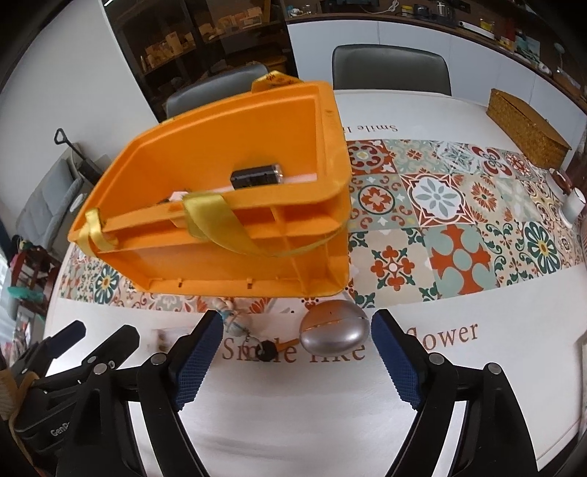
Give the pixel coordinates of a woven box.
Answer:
(529,127)

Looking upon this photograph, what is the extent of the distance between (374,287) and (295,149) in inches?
7.58

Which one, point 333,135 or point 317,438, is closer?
point 333,135

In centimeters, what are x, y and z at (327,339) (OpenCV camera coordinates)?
(2.6, 7.4, 18.3)

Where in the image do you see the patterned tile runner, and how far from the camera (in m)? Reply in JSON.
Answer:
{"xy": [459, 219], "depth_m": 0.240}

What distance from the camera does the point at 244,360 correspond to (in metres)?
0.208

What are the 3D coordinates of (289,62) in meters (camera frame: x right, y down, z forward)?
(-0.039, -0.993, 0.867)

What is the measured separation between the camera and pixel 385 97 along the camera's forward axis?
1.498 feet

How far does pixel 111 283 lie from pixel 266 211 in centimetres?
36.6

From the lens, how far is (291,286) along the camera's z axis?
223mm

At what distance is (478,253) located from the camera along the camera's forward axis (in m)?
0.215

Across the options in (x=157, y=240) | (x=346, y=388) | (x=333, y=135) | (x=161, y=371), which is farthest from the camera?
(x=346, y=388)

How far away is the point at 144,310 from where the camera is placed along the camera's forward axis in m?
0.259

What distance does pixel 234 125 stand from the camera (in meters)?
0.237

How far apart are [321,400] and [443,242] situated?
0.722 feet

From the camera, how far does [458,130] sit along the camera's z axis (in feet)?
1.140

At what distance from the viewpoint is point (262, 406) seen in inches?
7.12

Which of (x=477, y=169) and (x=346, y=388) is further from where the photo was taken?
(x=477, y=169)

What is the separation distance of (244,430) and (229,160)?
32.6 centimetres
